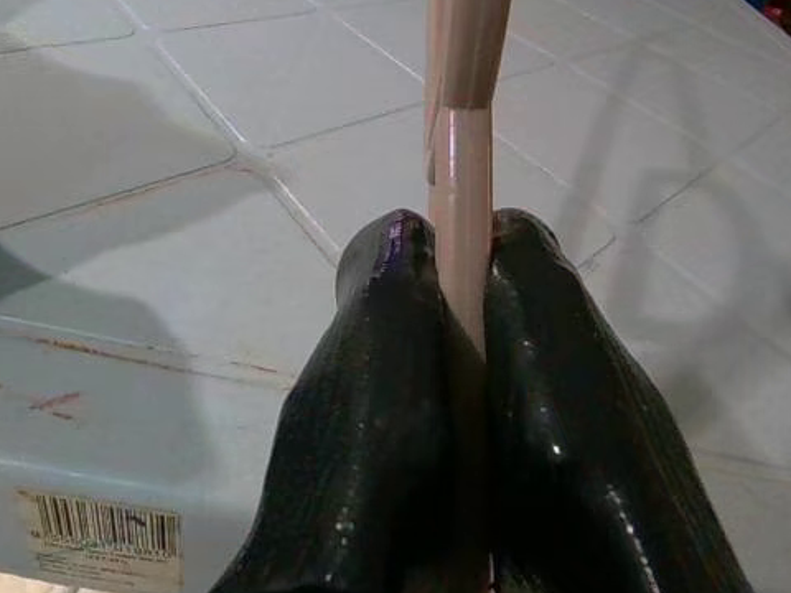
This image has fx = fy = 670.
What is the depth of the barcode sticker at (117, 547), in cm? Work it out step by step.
Physical span ≈ 3.1 cm
Edge pixels: (30, 533), (181, 558)
Apparent span = √((181 − 30)² + (558 − 533)²) = 153 px
Depth = focal length × physical span ÷ apparent span = 670 × 3.1 ÷ 153 = 13.6 cm
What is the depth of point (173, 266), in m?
0.185
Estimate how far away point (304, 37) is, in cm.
33.8
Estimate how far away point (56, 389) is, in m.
0.145
